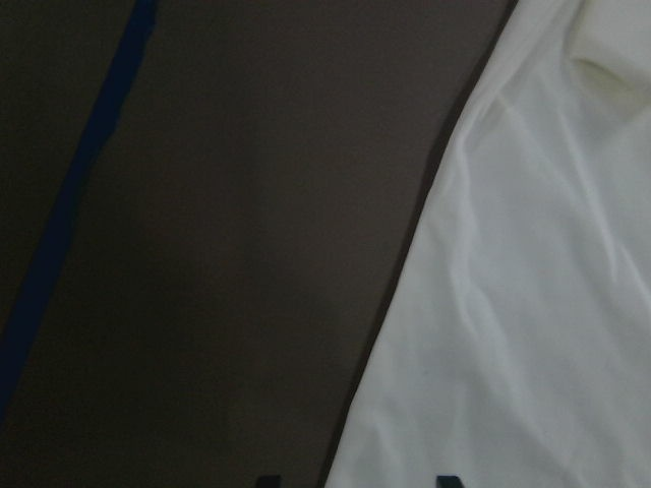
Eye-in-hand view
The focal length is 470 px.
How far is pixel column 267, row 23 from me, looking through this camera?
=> approx. 0.197 m
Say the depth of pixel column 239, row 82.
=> approx. 0.193 m
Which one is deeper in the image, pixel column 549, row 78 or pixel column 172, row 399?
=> pixel column 549, row 78
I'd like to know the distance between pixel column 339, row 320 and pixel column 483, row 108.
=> approx. 0.116 m
